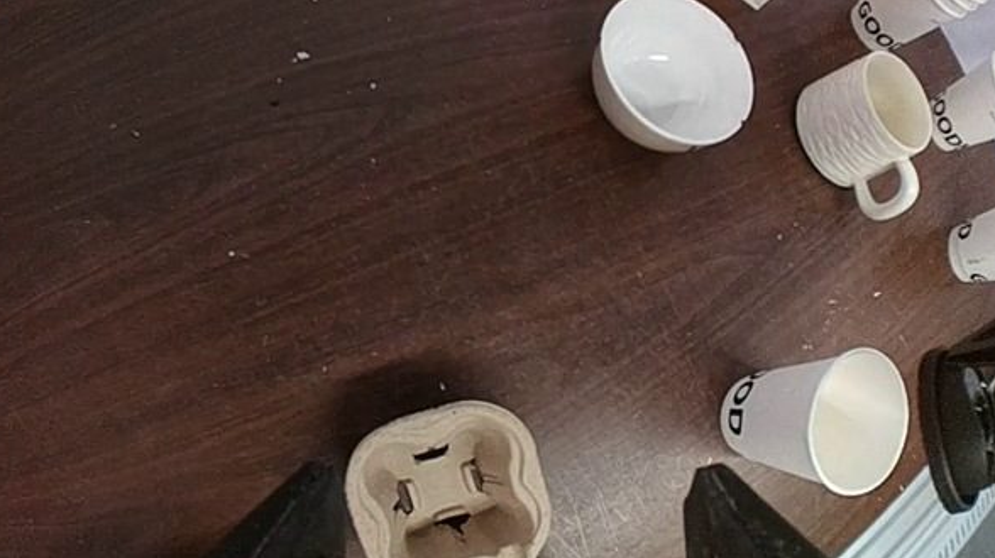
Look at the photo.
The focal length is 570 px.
the pulp cup carrier seen at (x=449, y=504) left/right from fingers	1.6 inches to the left
the white bowl seen at (x=674, y=66) ahead of fingertips along the gripper's axis	13.8 inches
L/R offset from the gripper to the white bowl seen at (x=674, y=66)	4.6 inches to the right
the white bowl seen at (x=674, y=66) vertical misalignment, end effector frame	0.4 inches up
fingers to the pulp cup carrier seen at (x=449, y=504) forward along the gripper's pointing direction	5.6 inches
